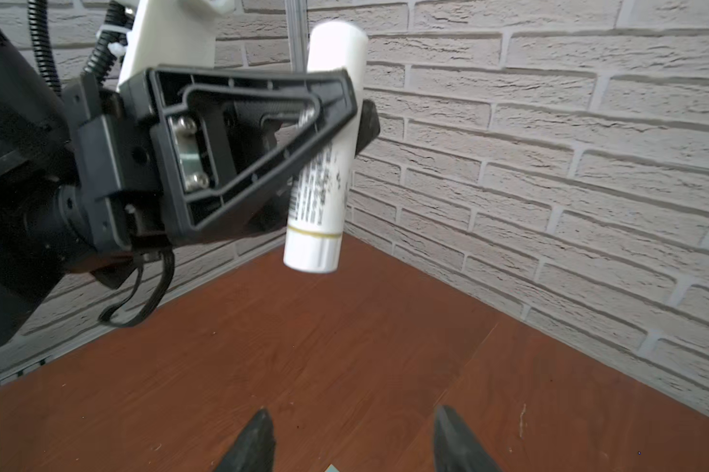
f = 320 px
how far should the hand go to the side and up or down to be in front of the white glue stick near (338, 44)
0.1 in to the left; 3.7 in up.
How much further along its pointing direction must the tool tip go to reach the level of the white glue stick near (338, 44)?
3.1 in.
